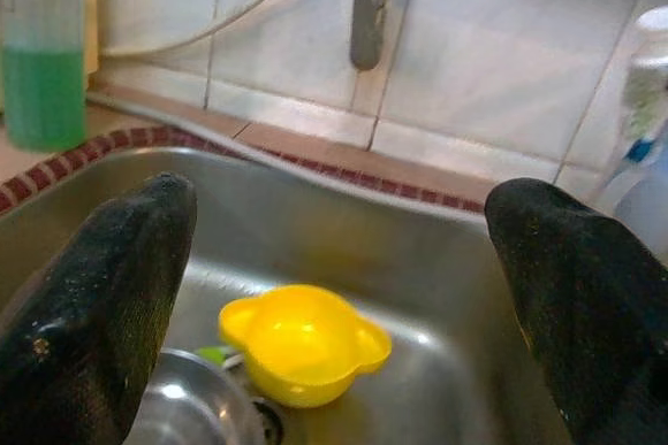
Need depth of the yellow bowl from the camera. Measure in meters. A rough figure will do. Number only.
0.40
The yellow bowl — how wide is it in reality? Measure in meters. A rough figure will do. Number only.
0.11
